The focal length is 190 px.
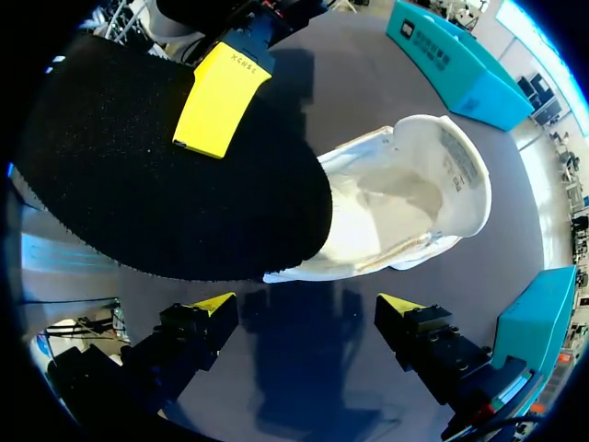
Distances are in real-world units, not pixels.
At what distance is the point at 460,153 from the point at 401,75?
1.180 feet

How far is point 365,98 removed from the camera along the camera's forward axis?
0.25 metres

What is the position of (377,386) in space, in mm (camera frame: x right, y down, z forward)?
(94, 213, 180)

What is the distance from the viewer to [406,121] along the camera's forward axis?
84mm

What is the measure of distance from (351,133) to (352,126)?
0.01 meters

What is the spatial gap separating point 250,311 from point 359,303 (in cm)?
12.2

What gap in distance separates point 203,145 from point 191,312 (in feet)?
0.22

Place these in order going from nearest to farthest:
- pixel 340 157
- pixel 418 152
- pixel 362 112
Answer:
pixel 418 152
pixel 340 157
pixel 362 112

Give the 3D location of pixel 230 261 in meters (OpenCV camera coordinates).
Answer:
(-0.027, 0.013, 0.064)

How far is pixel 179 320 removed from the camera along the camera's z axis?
58 millimetres

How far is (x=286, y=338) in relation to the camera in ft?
0.63

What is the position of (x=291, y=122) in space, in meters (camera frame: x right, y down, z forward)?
(-0.022, -0.142, 0.239)

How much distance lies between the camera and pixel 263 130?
71 mm

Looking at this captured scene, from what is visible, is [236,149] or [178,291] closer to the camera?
[236,149]

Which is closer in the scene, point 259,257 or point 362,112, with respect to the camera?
point 259,257

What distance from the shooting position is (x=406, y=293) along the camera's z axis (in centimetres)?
20.3

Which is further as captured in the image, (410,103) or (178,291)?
(410,103)

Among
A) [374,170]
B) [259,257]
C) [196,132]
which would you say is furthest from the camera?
[374,170]

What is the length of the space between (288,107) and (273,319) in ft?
0.93

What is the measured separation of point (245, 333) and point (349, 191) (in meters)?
0.19

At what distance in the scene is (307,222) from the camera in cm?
9.0

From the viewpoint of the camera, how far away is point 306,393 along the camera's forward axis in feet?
0.58

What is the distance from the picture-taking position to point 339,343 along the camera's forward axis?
7.57 inches
